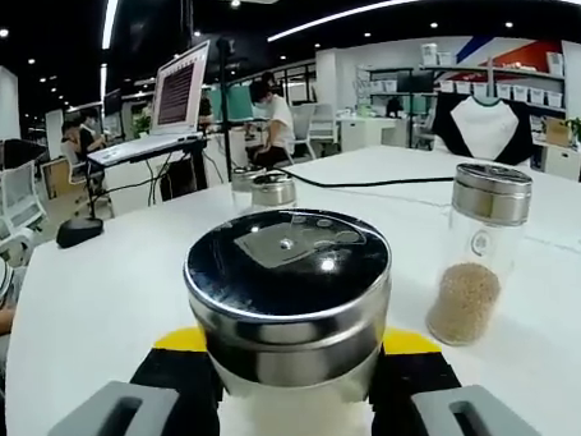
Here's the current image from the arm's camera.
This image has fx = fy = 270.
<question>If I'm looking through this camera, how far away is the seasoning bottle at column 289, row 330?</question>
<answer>Its depth is about 5.7 centimetres.</answer>
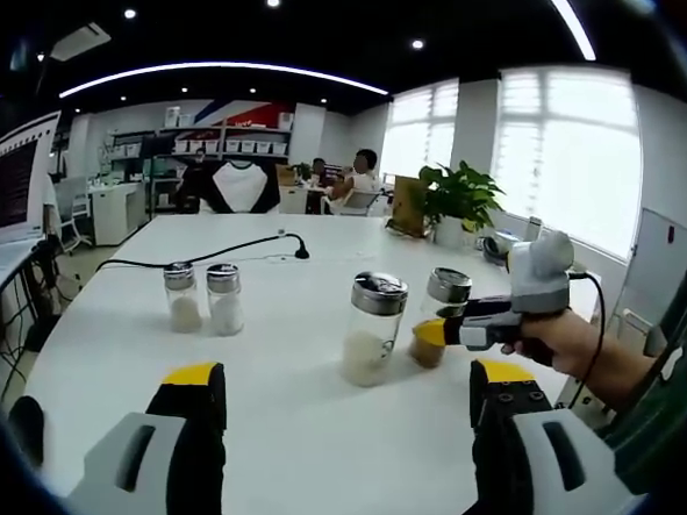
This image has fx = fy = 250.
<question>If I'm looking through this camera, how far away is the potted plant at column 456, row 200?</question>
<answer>Its depth is about 86.1 centimetres.</answer>
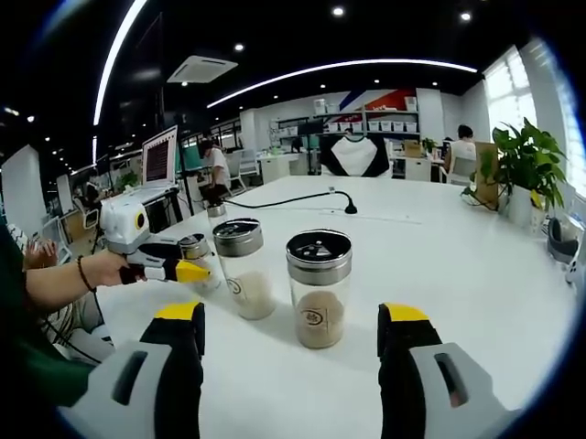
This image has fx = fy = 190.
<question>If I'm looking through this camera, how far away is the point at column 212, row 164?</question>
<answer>Its depth is about 213.4 centimetres.</answer>
